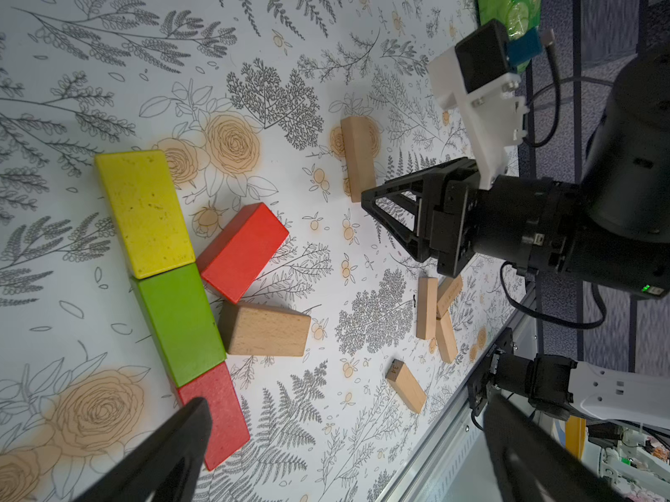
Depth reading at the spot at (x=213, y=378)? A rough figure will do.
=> roughly 0.17m
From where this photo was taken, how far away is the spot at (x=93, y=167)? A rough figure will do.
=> roughly 0.16m
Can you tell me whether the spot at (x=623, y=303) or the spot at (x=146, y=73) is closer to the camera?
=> the spot at (x=146, y=73)
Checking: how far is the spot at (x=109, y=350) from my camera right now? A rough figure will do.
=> roughly 0.16m
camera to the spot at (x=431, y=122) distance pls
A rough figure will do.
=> roughly 0.38m
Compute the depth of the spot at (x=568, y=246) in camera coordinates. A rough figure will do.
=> roughly 0.17m
